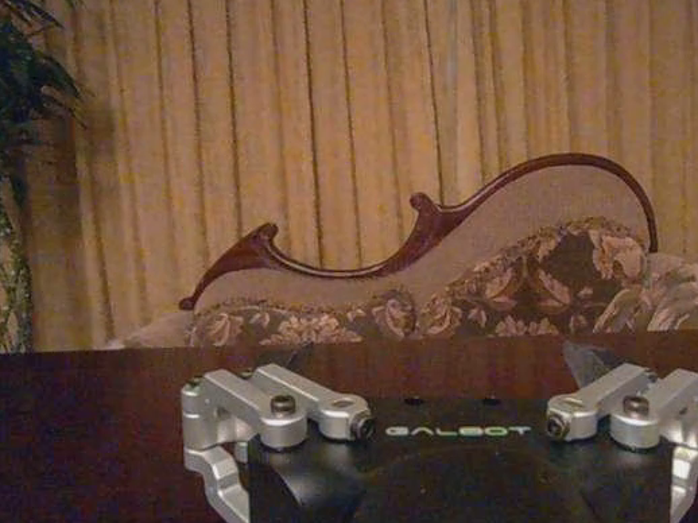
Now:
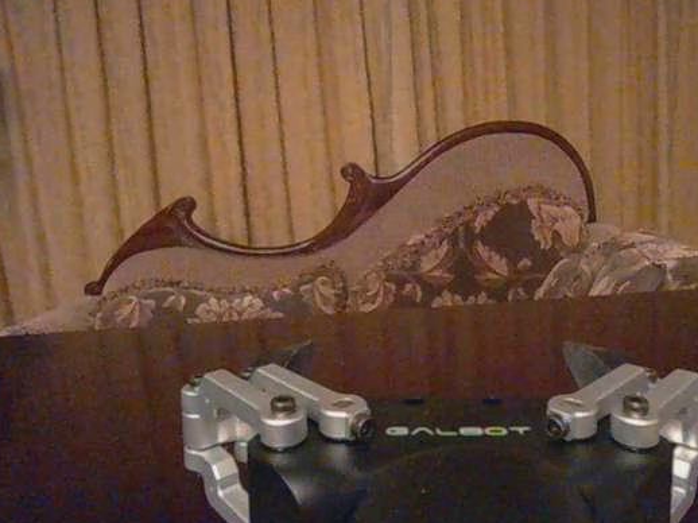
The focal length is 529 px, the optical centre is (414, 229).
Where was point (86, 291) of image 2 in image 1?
[180, 307]
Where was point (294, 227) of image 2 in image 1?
[366, 252]
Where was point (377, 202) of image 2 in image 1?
[443, 230]
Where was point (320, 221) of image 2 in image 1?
[389, 247]
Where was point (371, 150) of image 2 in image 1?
[437, 180]
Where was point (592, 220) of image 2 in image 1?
[653, 251]
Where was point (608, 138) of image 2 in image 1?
[671, 167]
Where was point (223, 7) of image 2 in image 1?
[303, 48]
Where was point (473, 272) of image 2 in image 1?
[536, 300]
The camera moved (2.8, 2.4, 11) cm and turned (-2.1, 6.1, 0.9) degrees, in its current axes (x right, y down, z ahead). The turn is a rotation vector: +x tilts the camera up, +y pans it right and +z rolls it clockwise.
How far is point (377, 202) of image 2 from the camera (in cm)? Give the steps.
Match in image 1: (443, 230)
Lens distortion: small
With the camera's turn undone = (443, 230) rotated by (2.1, -6.1, -0.9) degrees = (386, 211)
Parallax in x = 386 - 377 = 9 px, too small to triangulate
Depth by eye ≈ 177.3 cm
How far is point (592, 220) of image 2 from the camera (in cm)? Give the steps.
Match in image 1: (653, 251)
Lens distortion: small
With the camera's turn undone = (653, 251) rotated by (2.1, -6.1, -0.9) degrees = (588, 228)
Parallax in y = 228 - 220 = 8 px, too small to triangulate
Depth by eye ≈ 177.8 cm
